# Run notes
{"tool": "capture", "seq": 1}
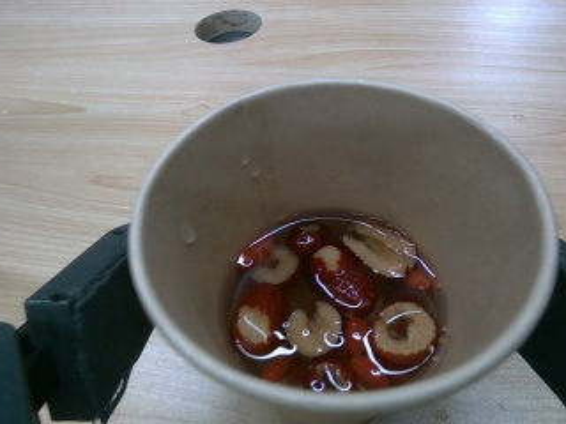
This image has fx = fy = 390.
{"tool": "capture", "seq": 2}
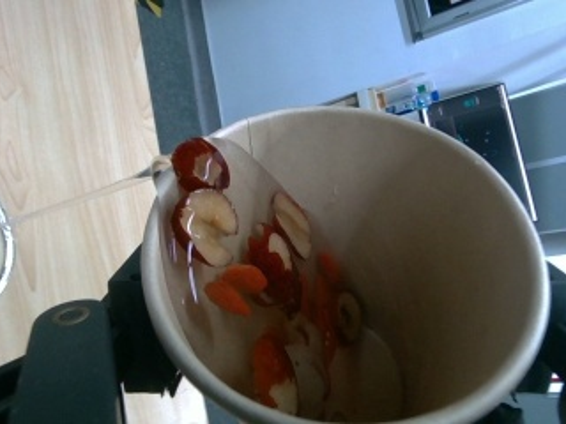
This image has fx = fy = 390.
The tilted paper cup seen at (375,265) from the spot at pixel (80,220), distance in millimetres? Around 349 millimeters.
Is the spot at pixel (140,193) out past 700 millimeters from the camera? No.
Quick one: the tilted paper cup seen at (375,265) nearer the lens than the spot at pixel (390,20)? Yes.
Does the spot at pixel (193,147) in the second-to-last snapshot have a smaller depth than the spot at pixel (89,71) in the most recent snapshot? Yes.
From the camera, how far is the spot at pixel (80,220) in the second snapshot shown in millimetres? Around 386 millimeters.
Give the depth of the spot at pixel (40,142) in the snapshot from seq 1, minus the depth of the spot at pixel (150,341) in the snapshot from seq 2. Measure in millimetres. 143 millimeters.
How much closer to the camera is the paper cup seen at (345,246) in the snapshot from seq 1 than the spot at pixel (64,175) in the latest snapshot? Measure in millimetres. 269 millimeters.
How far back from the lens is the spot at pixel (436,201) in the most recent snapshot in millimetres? Around 95 millimeters.
